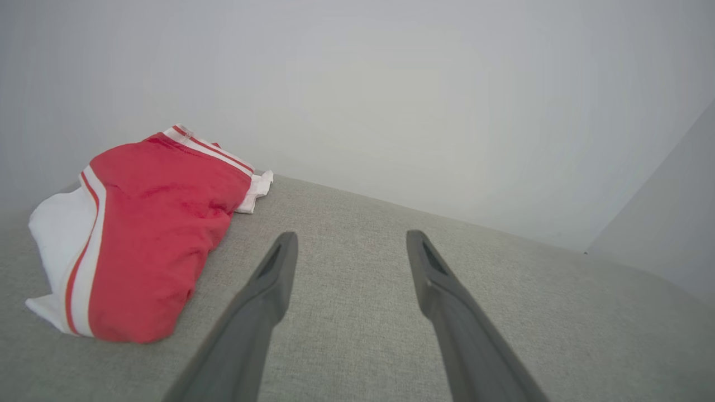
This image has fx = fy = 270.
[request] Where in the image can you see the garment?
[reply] (144, 234)
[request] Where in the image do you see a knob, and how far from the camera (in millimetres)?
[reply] no knob visible
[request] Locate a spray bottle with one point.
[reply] no spray bottle visible
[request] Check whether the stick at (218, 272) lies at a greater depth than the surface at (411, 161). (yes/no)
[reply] stick not visible
